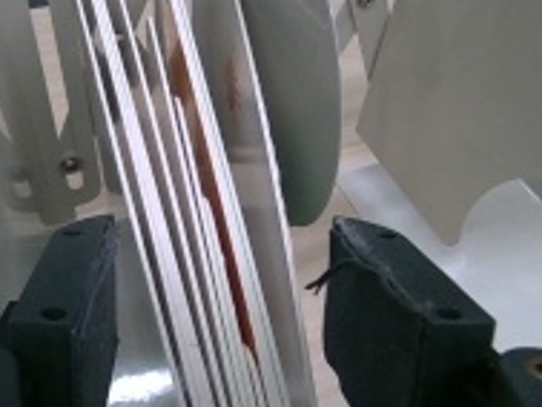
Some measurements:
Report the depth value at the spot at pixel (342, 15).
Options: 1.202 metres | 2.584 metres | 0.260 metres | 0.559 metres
0.260 metres
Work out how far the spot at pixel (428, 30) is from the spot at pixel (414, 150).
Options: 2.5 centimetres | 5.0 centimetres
5.0 centimetres
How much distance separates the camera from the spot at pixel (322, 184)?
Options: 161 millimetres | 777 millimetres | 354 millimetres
161 millimetres
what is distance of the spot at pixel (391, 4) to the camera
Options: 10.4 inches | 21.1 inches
10.4 inches
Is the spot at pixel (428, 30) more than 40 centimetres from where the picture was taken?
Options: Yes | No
No
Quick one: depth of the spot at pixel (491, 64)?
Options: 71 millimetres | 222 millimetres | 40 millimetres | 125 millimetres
222 millimetres
